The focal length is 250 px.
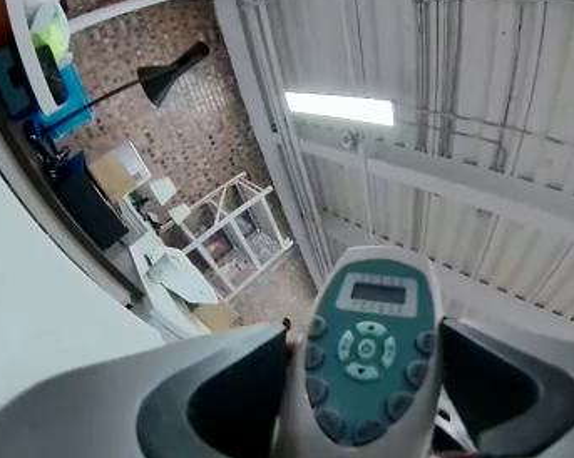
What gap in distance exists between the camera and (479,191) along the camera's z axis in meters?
1.62

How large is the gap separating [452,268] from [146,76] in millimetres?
3499

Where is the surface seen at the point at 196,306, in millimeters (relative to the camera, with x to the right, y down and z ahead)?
(-391, 331, 1094)

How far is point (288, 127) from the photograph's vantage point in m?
2.94

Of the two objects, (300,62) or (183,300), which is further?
(300,62)

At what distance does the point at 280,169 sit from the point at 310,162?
452 millimetres

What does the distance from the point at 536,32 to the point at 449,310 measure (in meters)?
3.76

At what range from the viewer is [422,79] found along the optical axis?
1668 mm

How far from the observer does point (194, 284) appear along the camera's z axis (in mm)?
1006

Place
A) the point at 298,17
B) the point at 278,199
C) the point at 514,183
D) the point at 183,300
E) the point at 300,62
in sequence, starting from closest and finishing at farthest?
the point at 183,300
the point at 514,183
the point at 298,17
the point at 300,62
the point at 278,199

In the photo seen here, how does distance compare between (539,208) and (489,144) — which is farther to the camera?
(489,144)

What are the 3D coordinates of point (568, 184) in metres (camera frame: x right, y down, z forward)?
(2.187, -0.301, 1.200)

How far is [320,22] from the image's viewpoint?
2.00 m

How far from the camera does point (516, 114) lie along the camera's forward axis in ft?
4.13

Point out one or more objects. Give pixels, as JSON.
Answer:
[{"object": "remote", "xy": [362, 363]}]

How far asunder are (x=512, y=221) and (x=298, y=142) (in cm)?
255.5

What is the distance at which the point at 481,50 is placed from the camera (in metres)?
1.18

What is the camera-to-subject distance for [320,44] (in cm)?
218.5
